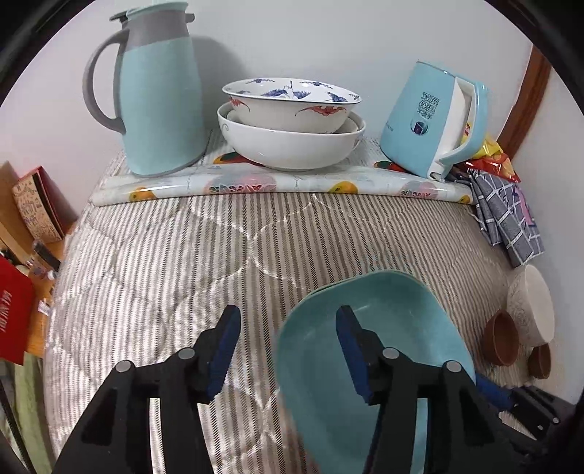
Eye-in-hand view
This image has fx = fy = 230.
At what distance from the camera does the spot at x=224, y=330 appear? approximately 3.5in
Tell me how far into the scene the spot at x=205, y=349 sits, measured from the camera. approximately 3.0in
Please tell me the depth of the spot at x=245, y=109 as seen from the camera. approximately 8.1in
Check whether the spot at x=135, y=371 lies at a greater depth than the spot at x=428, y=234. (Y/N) N
